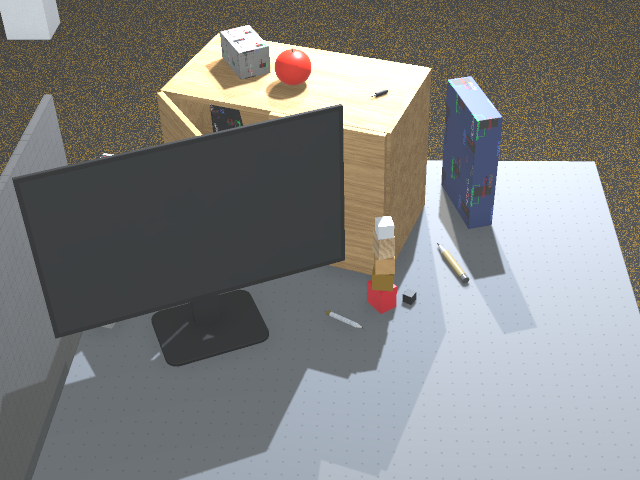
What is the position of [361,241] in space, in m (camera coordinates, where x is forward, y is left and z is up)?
(2.129, -0.090, -0.003)

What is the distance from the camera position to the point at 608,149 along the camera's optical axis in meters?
3.896

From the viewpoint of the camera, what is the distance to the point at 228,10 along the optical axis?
4976 mm

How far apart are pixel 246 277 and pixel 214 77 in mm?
459

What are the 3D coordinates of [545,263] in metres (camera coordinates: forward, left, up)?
(2.197, -0.504, -0.053)

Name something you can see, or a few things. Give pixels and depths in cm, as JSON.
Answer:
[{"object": "box", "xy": [470, 151], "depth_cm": 219.3}, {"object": "block", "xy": [383, 247], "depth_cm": 198.3}]

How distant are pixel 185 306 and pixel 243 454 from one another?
42.1cm

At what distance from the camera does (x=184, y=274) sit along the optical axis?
1.946 meters

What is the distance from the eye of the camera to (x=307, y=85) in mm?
2107

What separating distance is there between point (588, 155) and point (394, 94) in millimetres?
2013

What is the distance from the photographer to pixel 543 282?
214.7 centimetres

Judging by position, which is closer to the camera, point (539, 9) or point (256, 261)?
point (256, 261)

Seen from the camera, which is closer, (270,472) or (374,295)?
(270,472)

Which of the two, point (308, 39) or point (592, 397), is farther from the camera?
point (308, 39)

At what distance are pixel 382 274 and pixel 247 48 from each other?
1.856ft

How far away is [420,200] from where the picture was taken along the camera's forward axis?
2.326 m

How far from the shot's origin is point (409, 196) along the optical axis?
2.213m

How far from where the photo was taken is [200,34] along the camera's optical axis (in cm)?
477.6
